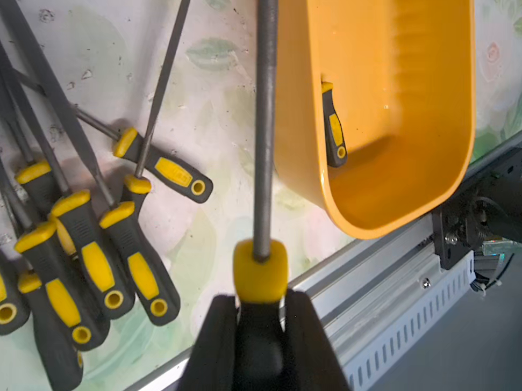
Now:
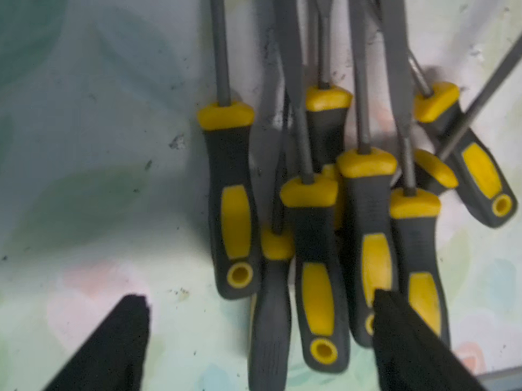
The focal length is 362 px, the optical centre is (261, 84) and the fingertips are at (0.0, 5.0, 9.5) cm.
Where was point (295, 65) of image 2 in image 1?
out of view
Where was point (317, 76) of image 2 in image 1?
[24, 159]
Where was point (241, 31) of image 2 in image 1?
out of view
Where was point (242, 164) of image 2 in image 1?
out of view
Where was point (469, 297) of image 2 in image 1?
[225, 250]
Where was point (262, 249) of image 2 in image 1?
[18, 288]
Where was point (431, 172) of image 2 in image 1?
[130, 188]
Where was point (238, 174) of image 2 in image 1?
out of view
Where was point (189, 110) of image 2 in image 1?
out of view
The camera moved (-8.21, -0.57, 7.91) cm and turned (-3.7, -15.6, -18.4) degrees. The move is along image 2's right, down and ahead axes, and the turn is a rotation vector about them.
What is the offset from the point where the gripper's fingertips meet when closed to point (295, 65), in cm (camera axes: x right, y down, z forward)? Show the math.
Same point in image 1: out of view, so can't triangulate
Estimated depth ≈ 10.9 cm
Right of the camera = (x - centre x) · depth / focal length = (295 - 261) · 10.9 / 362 = 1.0 cm
Down from the camera = (y - centre y) · depth / focal length = (65 - 84) · 10.9 / 362 = -0.6 cm
Offset = (right, down, depth) - fingertips = (1.0, -0.6, 10.9) - (0.0, 5.0, 9.5) = (1.0, -5.6, 1.4) cm
Would closing now pinch that exact spot? no
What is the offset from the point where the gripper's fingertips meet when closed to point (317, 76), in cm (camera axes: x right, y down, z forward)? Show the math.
Same point in image 1: (24, 159)
Lens distortion: small
With the camera's turn undone = (24, 159) rotated by (3.7, 15.6, 18.4) degrees = (139, 74)
Disparity in x = 139 - 317 = -178 px
Pixels from centre = 139 - 261 = -122 px
Depth = (focal length · move right - pixels from centre · move ahead) / disparity = (362 · (-8.21) - (-122) · 7.91) / (-178) = (-2972.02 - (-965.02)) / (-178) = -2007 / (-178) = 11.3 cm
Right of the camera = (x - centre x) · depth / focal length = (317 - 261) · 11.3 / 362 = 1.7 cm
Down from the camera = (y - centre y) · depth / focal length = (76 - 84) · 11.3 / 362 = -0.2 cm
Offset = (right, down, depth) - fingertips = (1.7, -0.2, 11.3) - (0.0, 5.0, 9.5) = (1.7, -5.2, 1.8) cm
Would closing now pinch that exact spot? no
